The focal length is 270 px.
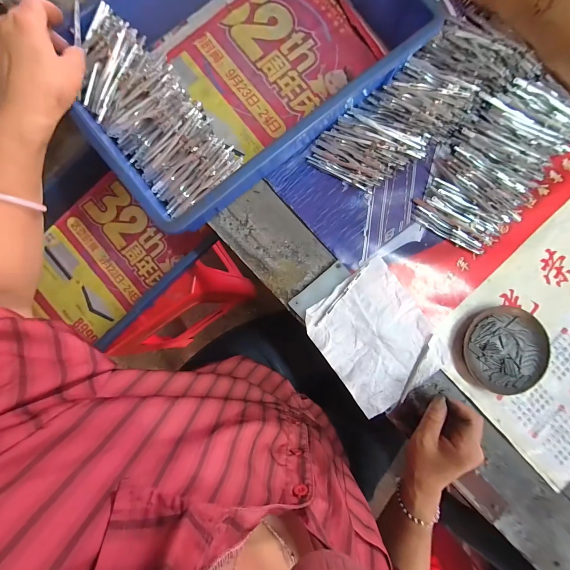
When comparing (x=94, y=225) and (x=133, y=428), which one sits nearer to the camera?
(x=133, y=428)

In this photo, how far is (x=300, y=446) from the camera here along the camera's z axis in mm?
311

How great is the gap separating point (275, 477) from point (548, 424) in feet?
1.315

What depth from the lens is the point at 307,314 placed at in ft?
1.206

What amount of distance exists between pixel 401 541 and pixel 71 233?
2.503ft

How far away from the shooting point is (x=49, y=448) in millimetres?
165

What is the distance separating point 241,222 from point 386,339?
26.1cm

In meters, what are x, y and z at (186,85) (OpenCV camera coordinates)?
(-0.143, -0.289, 0.391)

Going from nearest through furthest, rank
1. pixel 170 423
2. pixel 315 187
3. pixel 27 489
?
1. pixel 27 489
2. pixel 170 423
3. pixel 315 187

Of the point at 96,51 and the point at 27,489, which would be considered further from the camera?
the point at 96,51

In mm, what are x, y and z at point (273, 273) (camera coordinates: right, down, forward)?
(-16, -17, 387)

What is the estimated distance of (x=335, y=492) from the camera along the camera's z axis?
0.272 meters

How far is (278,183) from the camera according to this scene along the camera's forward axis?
39.2 cm

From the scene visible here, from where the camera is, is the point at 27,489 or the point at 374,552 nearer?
the point at 27,489

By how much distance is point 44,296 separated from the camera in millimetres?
552

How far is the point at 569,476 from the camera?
36.9 cm

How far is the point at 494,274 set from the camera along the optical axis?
0.391m

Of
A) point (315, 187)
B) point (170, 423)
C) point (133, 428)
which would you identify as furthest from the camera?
point (315, 187)

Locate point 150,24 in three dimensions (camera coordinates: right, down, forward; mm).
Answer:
(-188, -365, 378)

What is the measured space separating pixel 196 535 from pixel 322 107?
40.0 centimetres

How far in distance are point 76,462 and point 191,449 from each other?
0.073m

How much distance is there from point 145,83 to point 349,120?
270 mm

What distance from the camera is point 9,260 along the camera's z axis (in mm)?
263
